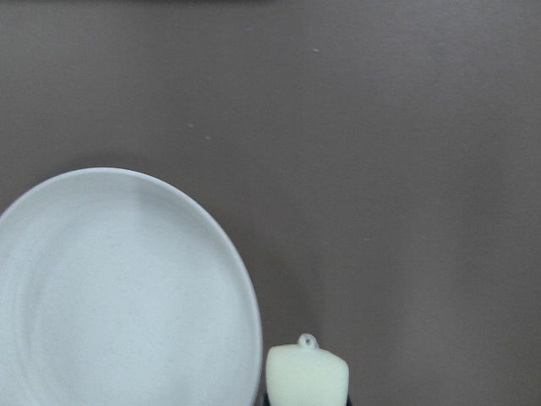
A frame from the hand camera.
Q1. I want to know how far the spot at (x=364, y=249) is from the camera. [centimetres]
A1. 24 cm, roughly.

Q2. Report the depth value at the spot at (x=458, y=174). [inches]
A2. Close to 9 in.

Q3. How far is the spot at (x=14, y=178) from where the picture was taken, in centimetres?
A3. Close to 28 cm.

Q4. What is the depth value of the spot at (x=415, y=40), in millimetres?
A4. Its depth is about 236 mm.

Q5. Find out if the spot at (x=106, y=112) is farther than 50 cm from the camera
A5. No.

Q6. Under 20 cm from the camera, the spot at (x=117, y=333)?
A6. No.

